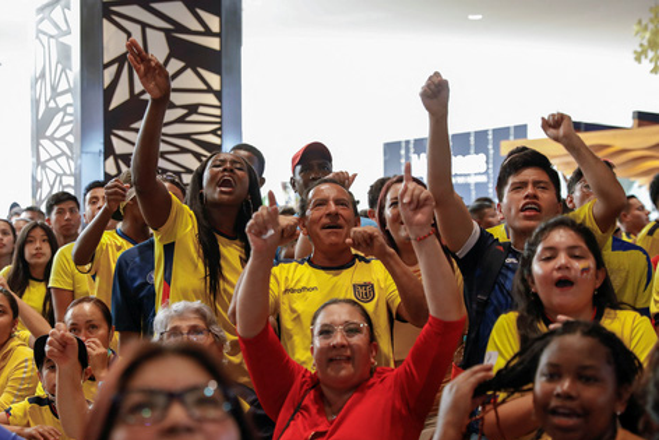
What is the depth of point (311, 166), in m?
4.414
